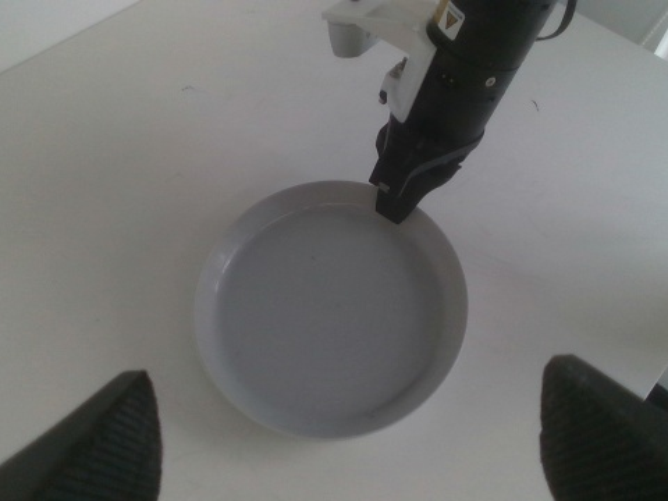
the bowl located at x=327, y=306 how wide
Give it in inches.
Maybe 7.5 inches.
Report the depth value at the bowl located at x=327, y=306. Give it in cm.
Depth: 47.2 centimetres.
